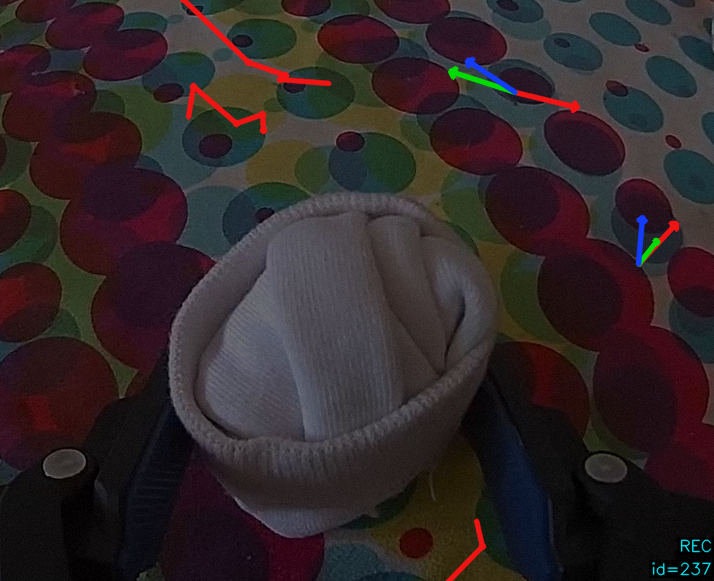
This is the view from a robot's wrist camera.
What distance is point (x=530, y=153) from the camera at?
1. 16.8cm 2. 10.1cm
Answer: 1.
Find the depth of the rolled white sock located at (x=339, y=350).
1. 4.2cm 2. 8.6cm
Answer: 2.
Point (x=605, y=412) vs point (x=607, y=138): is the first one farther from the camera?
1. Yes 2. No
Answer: 2.
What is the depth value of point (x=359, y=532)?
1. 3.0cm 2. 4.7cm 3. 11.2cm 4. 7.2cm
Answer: 3.
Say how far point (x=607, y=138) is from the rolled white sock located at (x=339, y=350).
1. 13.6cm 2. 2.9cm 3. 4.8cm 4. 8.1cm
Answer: 1.
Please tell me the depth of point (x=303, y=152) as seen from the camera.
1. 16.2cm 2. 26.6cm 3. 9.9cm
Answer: 1.
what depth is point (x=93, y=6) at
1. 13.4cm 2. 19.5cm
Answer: 2.
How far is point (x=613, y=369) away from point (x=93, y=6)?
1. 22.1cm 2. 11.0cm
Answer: 1.
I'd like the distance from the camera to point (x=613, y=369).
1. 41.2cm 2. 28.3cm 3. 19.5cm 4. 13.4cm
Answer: 4.
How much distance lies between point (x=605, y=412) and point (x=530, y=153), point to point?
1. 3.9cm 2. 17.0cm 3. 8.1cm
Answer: 3.
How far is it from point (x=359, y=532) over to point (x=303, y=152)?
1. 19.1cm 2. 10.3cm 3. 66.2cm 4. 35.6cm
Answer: 2.
